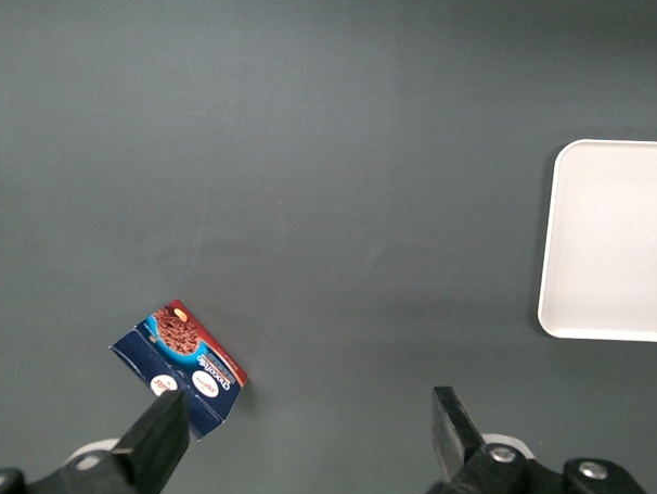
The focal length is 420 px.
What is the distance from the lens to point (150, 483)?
119 mm

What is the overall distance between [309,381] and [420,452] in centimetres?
19.5

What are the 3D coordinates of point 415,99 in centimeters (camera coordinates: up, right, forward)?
(18.8, 11.1, 53.4)

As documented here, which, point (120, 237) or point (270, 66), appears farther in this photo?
point (120, 237)

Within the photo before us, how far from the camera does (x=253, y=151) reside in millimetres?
557

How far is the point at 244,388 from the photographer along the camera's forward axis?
24.11 inches

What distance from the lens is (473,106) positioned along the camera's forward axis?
0.532 m

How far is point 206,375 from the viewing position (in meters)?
0.536

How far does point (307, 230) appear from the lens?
57.0cm

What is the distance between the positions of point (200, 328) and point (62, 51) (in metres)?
0.403

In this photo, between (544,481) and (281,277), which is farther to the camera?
(281,277)

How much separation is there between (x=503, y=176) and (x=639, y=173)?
172mm

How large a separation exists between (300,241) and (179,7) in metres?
0.333

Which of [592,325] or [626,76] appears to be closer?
[626,76]

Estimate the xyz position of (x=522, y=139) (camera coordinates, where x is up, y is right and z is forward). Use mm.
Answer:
(138, 248, 534)

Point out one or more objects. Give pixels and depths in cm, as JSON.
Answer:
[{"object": "box", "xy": [179, 363], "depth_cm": 51.5}]

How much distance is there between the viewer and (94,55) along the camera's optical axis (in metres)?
0.550

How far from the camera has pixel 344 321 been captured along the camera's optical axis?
0.587 meters
